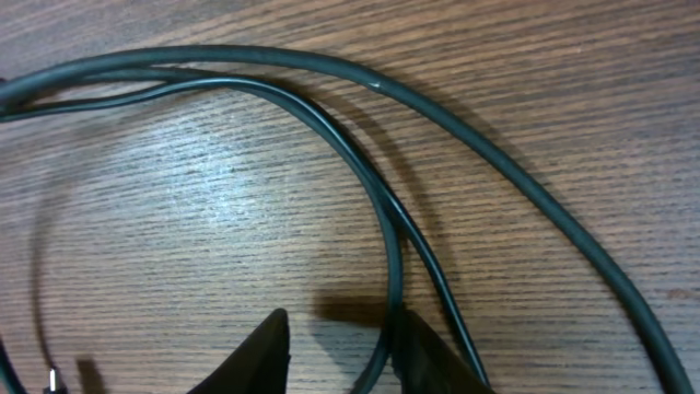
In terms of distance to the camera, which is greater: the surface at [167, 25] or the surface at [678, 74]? the surface at [167, 25]
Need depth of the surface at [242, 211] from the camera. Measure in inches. around 4.3 inches
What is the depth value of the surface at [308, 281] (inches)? around 4.1 inches
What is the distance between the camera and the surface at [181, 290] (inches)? around 4.6 inches
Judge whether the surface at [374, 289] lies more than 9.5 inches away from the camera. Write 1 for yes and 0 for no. 0
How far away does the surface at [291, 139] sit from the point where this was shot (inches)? around 4.0 inches
